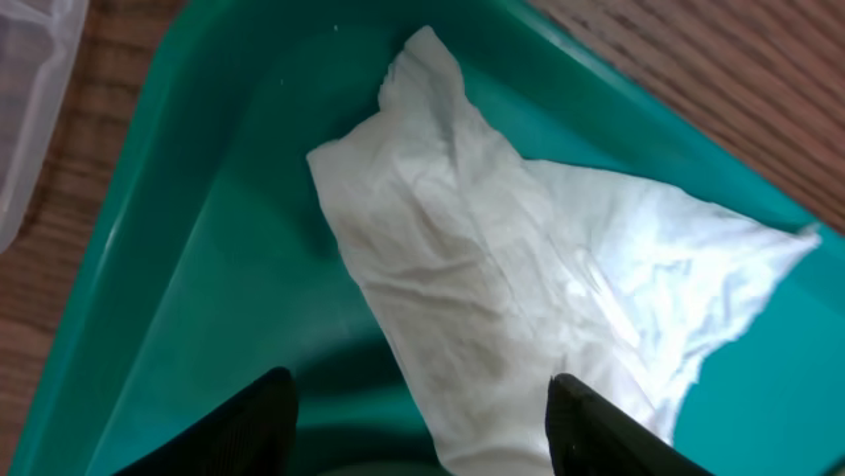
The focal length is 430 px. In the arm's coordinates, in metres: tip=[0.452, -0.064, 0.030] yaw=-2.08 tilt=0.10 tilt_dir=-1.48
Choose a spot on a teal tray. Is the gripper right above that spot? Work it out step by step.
Teal tray: at (215, 296)
Spot straight below the gripper: (415, 351)
Gap right in the picture ≈ -0.055 m
Gap up in the picture ≈ 0.006 m
Picture right, in the arm's axes = (cos(yaw), sin(yaw)) = (cos(-2.08), sin(-2.08)) = (-0.487, -0.873)
Picture up, in the arm's axes = (-sin(yaw), cos(yaw)) = (0.873, -0.487)
Move = gap right · picture right + gap up · picture up = -0.055 · (-0.487, -0.873) + 0.006 · (0.873, -0.487) = (0.032, 0.045) m
Goal = tip + move = (0.452, -0.064) + (0.032, 0.045) = (0.484, -0.019) m
Distance to move = √(0.032² + 0.045²) = 0.055 m
Lined up (within 0.02 m)? 0.055 ≥ 0.02, so no
